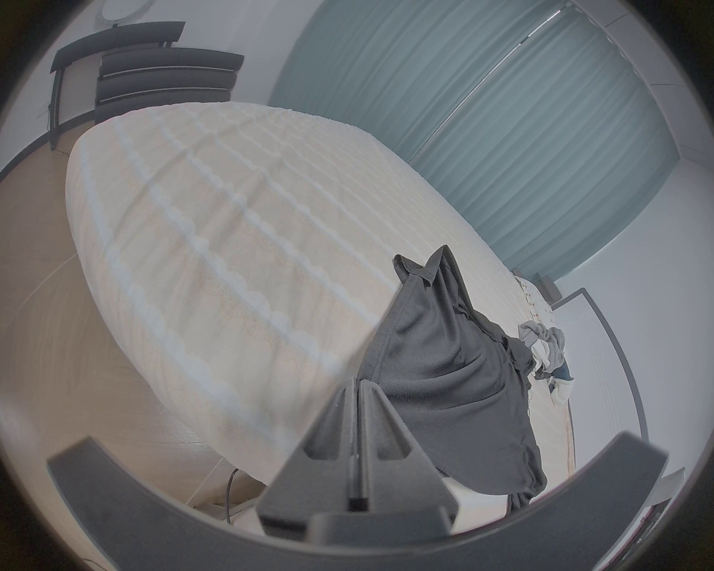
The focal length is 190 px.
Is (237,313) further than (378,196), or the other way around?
(378,196)

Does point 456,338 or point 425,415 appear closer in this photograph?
point 425,415

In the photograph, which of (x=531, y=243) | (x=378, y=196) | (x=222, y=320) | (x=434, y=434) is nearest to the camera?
(x=222, y=320)

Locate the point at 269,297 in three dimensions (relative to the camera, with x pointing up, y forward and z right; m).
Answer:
(-0.012, 0.172, -0.082)

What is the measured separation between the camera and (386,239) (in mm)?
347

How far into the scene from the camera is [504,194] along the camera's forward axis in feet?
3.911

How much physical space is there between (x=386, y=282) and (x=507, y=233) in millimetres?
1668

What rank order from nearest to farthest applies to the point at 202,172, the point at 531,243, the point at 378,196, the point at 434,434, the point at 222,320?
the point at 222,320
the point at 434,434
the point at 202,172
the point at 378,196
the point at 531,243

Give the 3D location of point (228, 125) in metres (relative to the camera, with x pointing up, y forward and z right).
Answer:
(0.326, 0.276, -0.262)

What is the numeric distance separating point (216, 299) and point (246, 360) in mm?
58

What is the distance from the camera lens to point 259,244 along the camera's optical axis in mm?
195

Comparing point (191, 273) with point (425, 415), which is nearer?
point (191, 273)

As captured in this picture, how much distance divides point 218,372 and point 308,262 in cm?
14.6

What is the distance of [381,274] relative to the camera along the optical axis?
281mm

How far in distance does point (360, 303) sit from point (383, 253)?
12.1cm

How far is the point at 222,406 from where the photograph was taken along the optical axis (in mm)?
109

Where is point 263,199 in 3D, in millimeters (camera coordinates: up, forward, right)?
(115, 231, -124)

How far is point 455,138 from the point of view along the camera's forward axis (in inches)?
44.51

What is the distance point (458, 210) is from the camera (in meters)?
1.426

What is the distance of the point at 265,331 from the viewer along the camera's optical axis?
154 mm

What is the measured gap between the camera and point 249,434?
0.108m

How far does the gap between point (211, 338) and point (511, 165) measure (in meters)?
1.832

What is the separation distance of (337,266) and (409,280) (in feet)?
0.364
